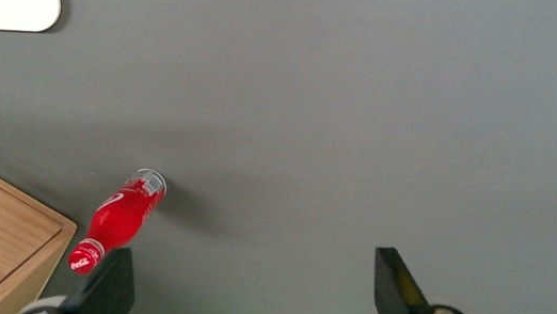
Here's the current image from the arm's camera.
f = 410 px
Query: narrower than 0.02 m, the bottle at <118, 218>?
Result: no
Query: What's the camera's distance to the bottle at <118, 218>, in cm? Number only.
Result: 45.9
